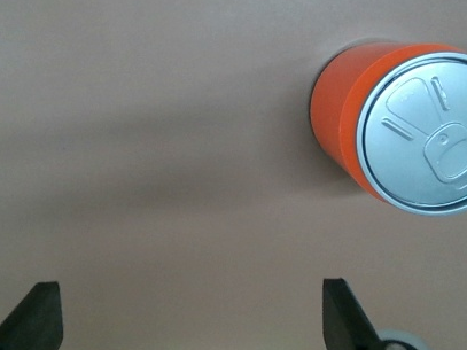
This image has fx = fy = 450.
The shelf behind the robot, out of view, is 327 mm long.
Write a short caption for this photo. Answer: Orange can near a robot gripper
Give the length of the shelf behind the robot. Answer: 327 mm
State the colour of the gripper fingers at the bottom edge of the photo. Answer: Black
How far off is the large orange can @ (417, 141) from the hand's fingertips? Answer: 13 inches
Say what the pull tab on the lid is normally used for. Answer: Opening the can
